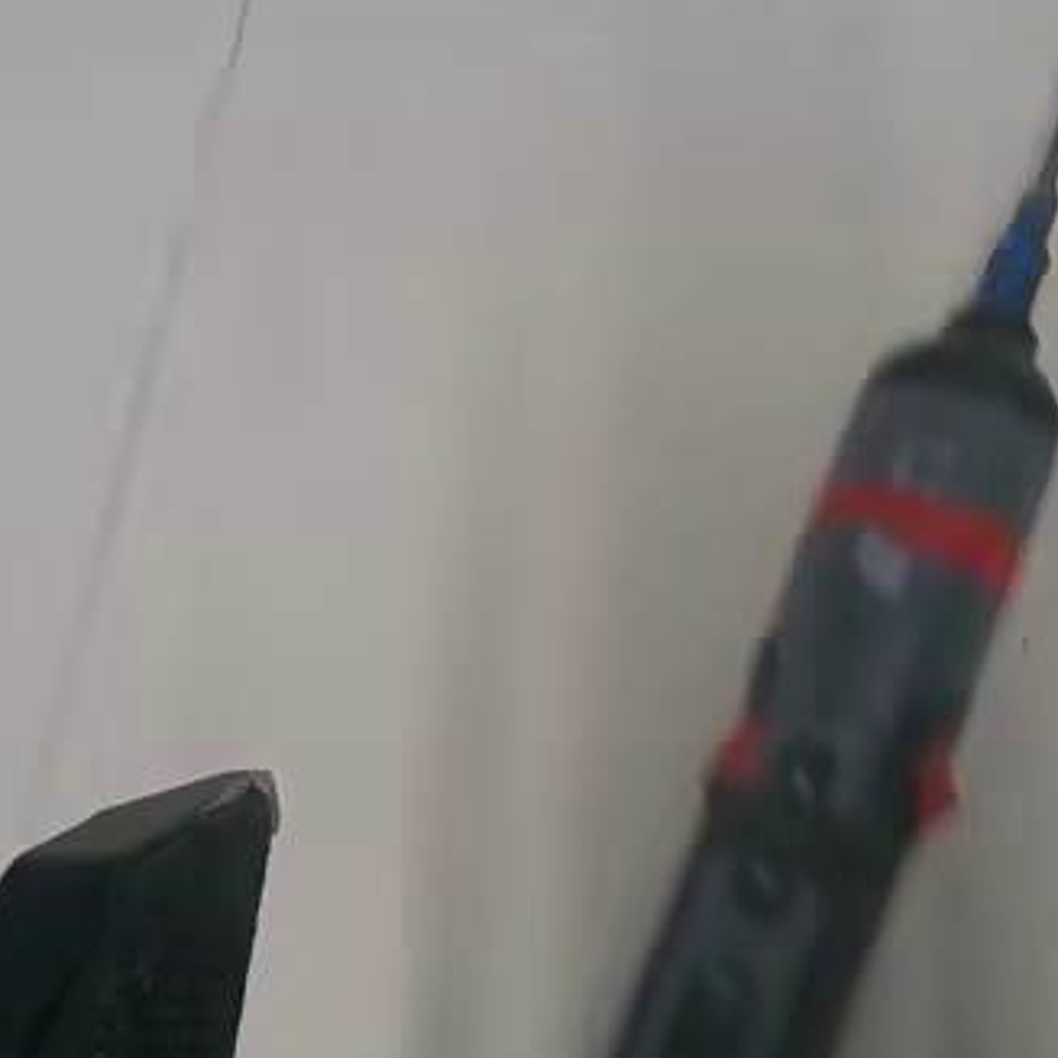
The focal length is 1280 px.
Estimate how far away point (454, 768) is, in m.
0.231
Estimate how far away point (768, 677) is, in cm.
18.7
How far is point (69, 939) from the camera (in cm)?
6.8
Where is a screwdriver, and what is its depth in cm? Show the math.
Pixel: (836, 761)
Endpoints: (789, 570), (985, 647)
Apparent size = √((985 - 789)² + (647 - 570)²) = 211 px
Actual size ≈ 3.1 cm
Distance from the camera = focal length × actual size / apparent size = 1280 × 3.1 / 211 = 18.8 cm
